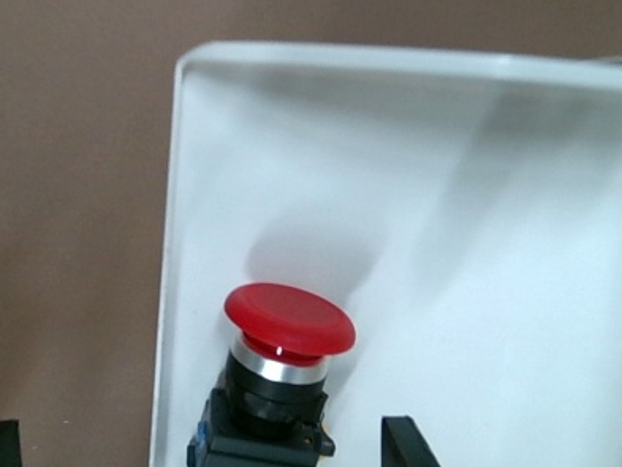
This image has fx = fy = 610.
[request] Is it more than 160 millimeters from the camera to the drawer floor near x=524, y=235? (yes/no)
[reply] Yes
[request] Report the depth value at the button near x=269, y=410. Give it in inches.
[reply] 7.2 inches
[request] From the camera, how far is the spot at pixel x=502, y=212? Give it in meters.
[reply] 0.219 meters
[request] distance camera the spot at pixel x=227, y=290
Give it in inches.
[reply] 8.2 inches
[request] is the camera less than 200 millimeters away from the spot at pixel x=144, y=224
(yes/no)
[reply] No
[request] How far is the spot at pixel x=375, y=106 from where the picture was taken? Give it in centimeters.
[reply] 19.9 centimeters
